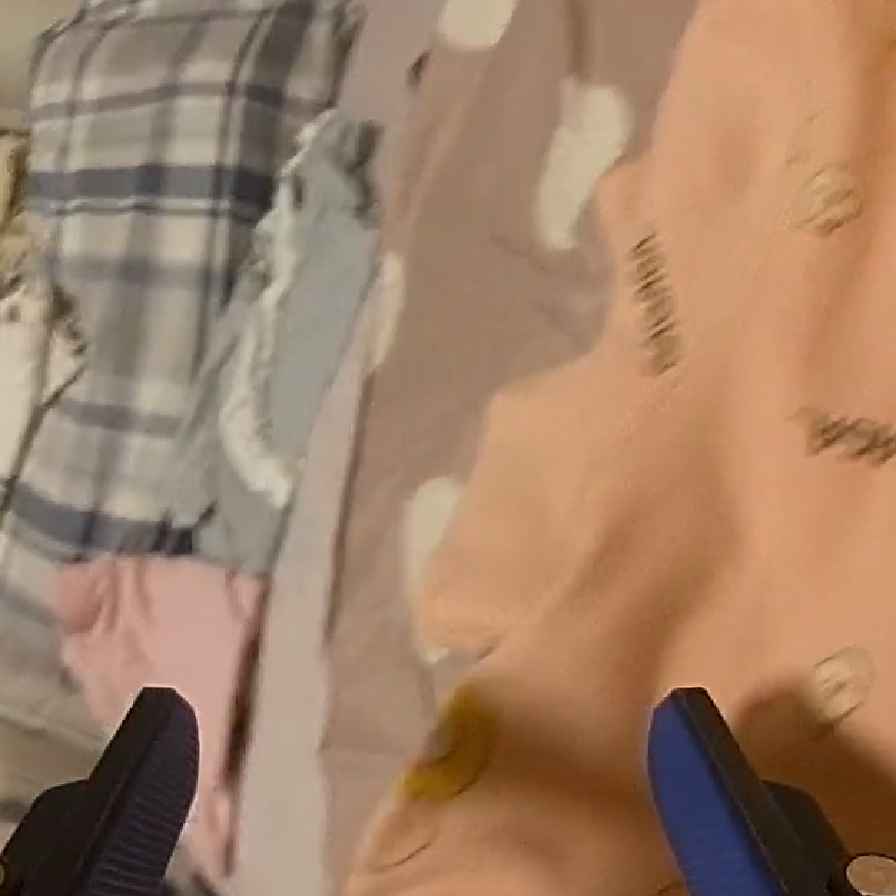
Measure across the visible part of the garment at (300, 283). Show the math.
Physical size ≈ 30.9 cm
Edges: (205, 557), (357, 120)
Apparent size = √((357 − 205)² + (557 − 120)²) = 463 px
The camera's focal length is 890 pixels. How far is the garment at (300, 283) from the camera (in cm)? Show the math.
Distance = focal length × physical size ÷ apparent size = 890 × 30.9 ÷ 463 = 59.4 cm
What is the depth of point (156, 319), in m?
0.630
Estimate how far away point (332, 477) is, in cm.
46.0
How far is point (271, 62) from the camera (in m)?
0.663
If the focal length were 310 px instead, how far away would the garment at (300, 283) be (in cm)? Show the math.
Distance = focal length × physical size ÷ apparent size = 310 × 30.9 ÷ 463 = 20.7 cm
